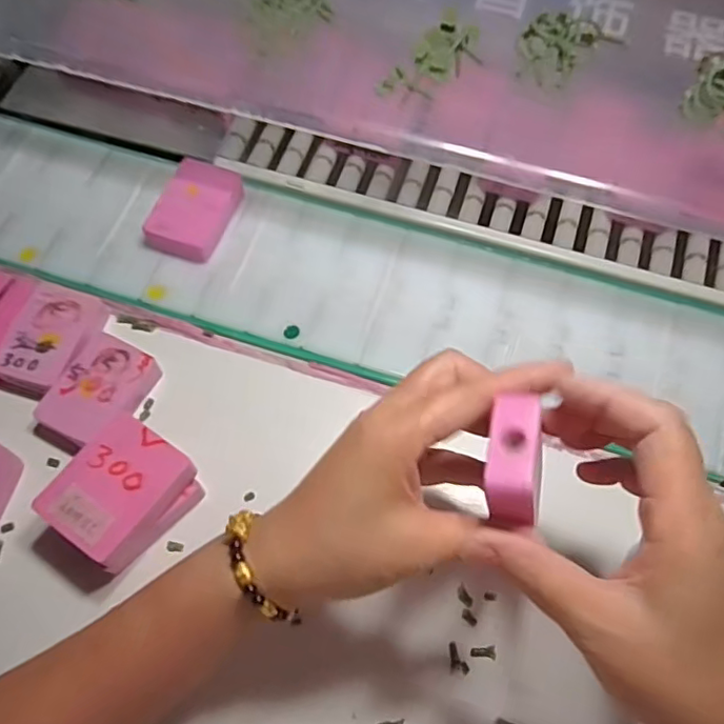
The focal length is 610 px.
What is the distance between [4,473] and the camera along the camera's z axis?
0.344m

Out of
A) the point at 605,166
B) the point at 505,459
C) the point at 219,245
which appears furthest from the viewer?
the point at 605,166

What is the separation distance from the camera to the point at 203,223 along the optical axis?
430 mm

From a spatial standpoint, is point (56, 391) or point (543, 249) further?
point (543, 249)

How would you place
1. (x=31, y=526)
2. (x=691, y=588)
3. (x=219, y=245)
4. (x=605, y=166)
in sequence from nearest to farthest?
(x=691, y=588), (x=31, y=526), (x=219, y=245), (x=605, y=166)

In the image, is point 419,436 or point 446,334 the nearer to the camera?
point 419,436

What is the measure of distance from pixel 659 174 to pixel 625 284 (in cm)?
10.0

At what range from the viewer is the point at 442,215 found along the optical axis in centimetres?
46.9

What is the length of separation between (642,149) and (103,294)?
39.6 centimetres

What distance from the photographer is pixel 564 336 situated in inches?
15.94

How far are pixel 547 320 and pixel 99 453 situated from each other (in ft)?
0.948

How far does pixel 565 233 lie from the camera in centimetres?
46.2

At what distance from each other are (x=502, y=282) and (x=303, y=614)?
253 millimetres

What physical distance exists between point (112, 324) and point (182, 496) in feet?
0.443

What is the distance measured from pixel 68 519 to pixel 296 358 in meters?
0.168

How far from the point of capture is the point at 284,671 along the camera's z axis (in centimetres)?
30.9

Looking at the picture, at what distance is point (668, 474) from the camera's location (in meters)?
0.213

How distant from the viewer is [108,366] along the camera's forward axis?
37.7 cm

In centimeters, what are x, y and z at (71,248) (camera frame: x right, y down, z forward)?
(-19.8, -7.2, 43.2)

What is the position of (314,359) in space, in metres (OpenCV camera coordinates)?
(-0.031, 0.002, 0.402)

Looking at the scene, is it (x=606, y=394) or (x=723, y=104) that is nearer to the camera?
(x=606, y=394)

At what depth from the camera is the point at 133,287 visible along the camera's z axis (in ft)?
1.377

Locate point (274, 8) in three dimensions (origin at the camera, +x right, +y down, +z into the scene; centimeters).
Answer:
(-5.2, -20.2, 39.5)
